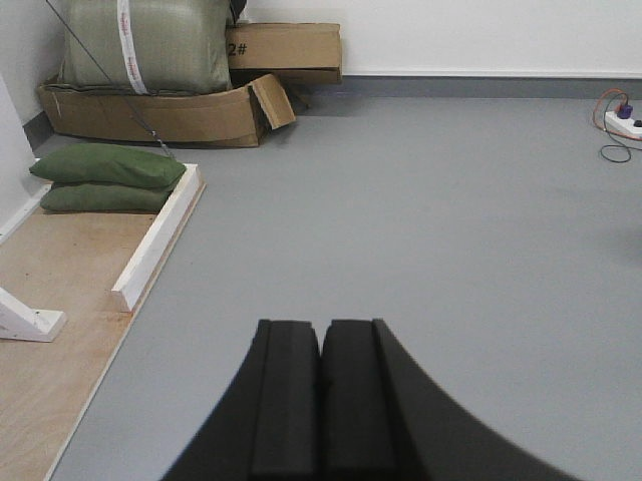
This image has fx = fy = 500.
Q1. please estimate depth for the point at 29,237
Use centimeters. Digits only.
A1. 163.1

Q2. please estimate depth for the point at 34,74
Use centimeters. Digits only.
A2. 212.5

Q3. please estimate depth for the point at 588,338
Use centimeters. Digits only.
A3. 126.7

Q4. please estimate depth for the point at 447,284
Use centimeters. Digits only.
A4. 143.5

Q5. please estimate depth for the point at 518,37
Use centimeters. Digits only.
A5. 230.6

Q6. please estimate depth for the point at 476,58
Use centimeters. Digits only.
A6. 238.3

